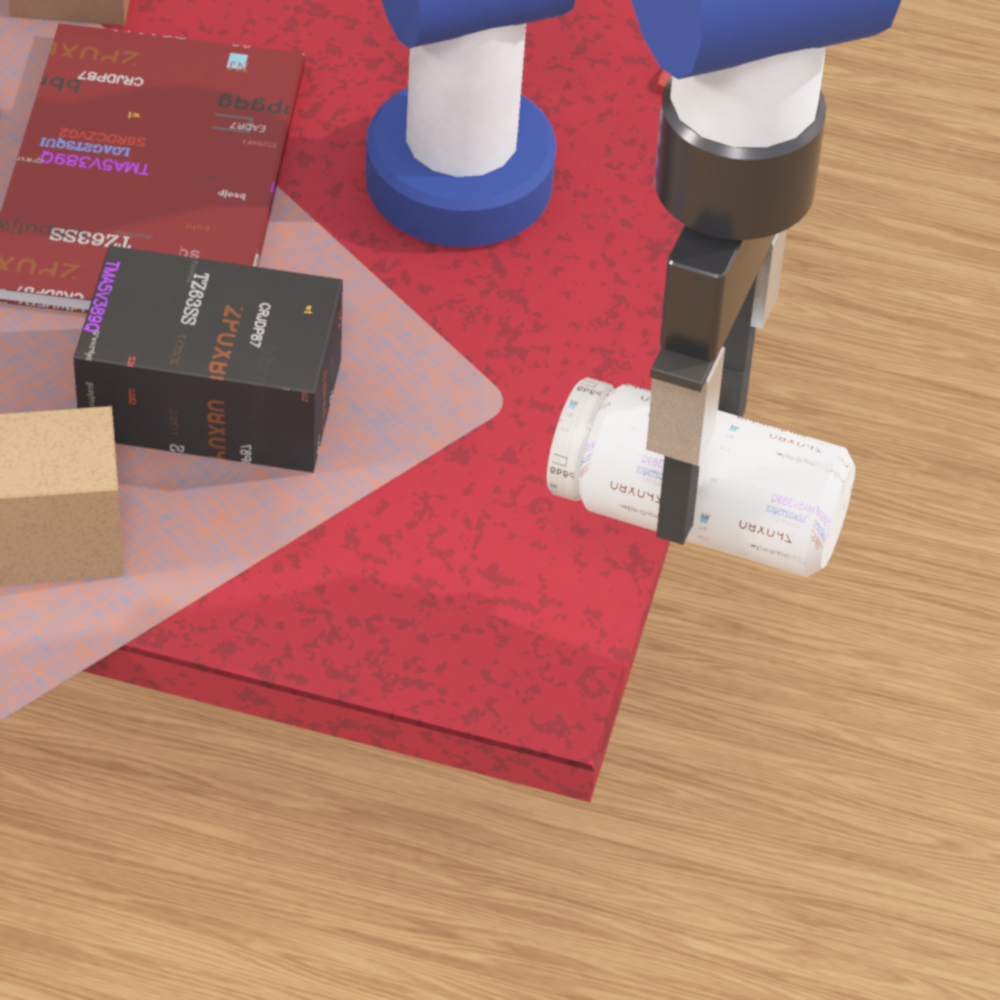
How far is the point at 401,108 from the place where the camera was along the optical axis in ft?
5.409

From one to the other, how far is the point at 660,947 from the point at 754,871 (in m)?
0.092

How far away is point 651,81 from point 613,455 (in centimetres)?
40.2

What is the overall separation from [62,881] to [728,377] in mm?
873

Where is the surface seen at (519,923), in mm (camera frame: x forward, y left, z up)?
(2107, -13, -287)

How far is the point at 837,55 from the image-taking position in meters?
2.669

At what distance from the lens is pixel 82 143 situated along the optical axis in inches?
65.06

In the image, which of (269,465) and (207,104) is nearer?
(269,465)

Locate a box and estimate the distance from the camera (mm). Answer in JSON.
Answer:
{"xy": [212, 357], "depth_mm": 1495}

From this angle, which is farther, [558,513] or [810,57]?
[558,513]

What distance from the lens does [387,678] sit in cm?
145.7

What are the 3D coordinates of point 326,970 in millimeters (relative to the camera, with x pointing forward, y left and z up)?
(2076, 116, -314)

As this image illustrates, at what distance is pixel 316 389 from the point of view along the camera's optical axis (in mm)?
1491

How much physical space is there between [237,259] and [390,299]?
8.1 centimetres

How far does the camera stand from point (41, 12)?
172.3cm

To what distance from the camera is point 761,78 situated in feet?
3.914

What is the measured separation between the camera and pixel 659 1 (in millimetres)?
1182

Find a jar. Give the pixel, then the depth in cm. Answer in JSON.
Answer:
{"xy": [739, 479], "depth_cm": 137.0}

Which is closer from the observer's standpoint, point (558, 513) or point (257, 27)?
point (558, 513)
